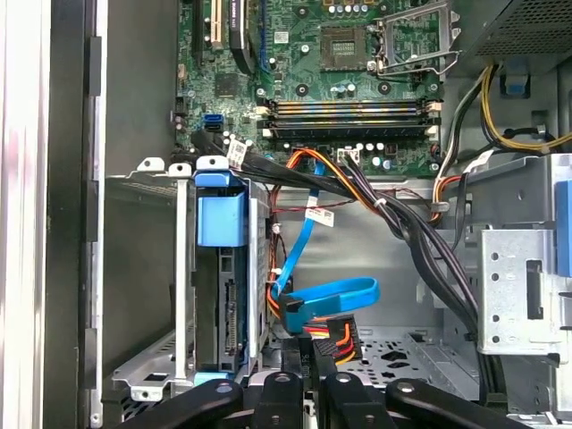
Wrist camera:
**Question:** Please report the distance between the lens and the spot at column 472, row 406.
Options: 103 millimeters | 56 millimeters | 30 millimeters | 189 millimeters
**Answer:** 103 millimeters

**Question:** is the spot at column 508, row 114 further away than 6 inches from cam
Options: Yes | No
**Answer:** Yes

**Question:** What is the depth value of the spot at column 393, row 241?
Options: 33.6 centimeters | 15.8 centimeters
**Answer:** 33.6 centimeters

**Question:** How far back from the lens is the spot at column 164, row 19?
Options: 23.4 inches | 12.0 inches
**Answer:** 12.0 inches

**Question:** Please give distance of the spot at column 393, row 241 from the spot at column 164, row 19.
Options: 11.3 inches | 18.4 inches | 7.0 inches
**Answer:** 11.3 inches

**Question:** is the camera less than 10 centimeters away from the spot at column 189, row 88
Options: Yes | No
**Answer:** No

